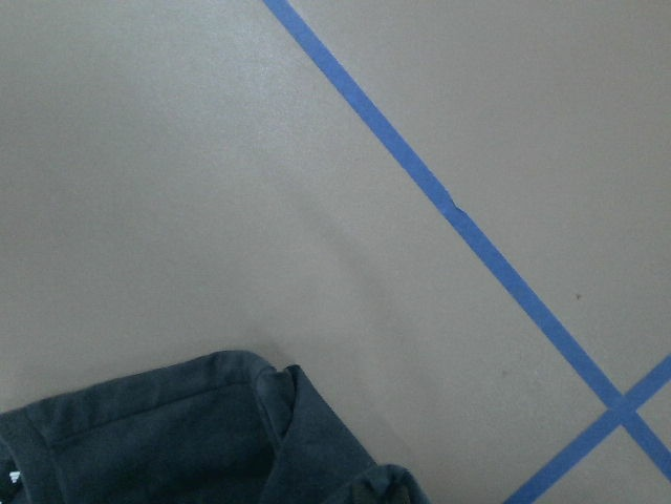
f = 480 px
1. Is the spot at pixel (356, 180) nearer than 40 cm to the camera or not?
Yes.
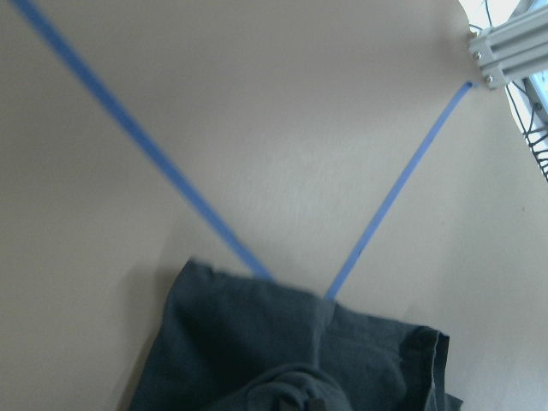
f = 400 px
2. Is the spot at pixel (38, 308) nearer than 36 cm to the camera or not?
Yes.
